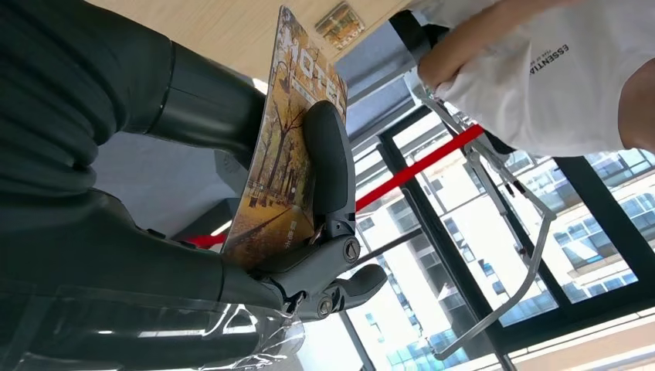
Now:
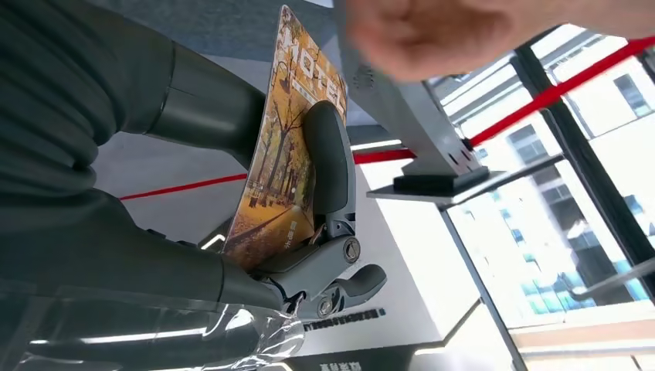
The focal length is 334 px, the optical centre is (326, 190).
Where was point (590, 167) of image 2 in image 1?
[441, 237]
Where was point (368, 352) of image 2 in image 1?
out of view
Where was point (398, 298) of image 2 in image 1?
out of view
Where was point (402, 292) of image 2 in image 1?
out of view
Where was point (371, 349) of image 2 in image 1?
out of view
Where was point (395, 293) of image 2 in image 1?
out of view
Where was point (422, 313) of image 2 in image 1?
out of view
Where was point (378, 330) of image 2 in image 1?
out of view
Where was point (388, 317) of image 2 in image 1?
out of view
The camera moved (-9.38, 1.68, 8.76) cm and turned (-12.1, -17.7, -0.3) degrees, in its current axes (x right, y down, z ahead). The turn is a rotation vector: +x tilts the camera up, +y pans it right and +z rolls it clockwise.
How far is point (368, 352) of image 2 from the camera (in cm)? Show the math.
Same point in image 1: out of view, so can't triangulate
Depth by eye ≈ 259.6 cm
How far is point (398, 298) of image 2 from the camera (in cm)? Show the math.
Same point in image 1: out of view, so can't triangulate
Depth by eye ≈ 250.0 cm
